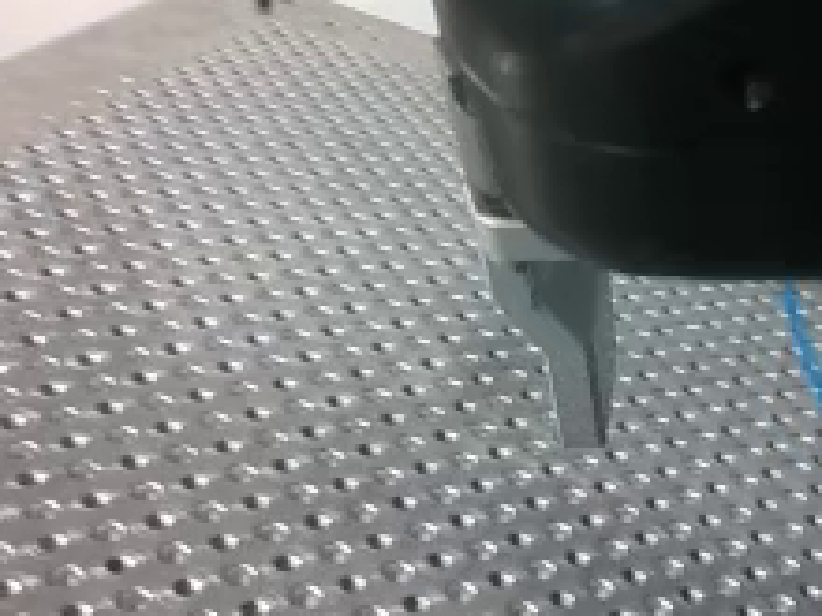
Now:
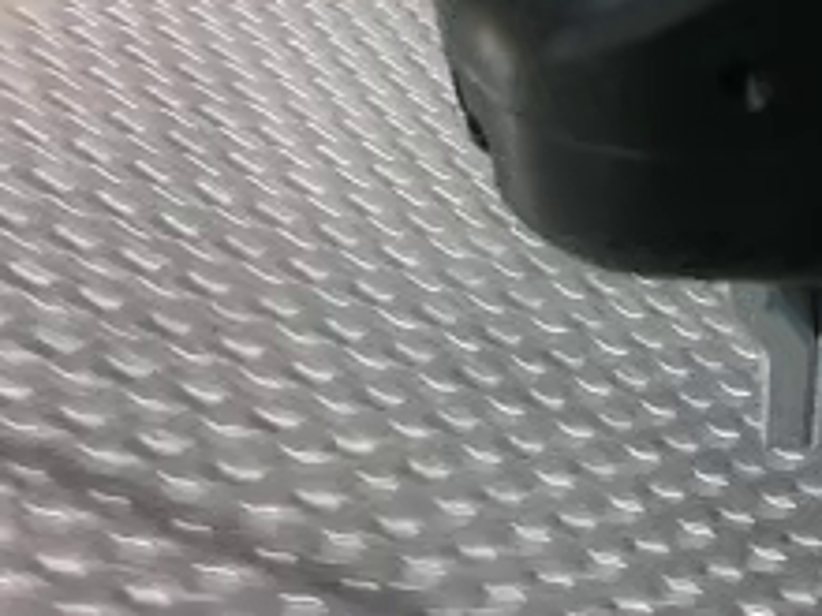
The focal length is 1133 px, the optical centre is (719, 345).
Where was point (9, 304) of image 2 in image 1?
out of view
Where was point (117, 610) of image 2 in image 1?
out of view
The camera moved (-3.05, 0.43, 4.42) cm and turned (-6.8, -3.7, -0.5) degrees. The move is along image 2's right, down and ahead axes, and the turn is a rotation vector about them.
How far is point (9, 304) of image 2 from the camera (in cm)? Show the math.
Match in image 1: out of view, so can't triangulate
Estimated depth ≈ 30.6 cm
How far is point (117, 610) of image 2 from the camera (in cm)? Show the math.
Match in image 1: out of view, so can't triangulate
Estimated depth ≈ 24.9 cm
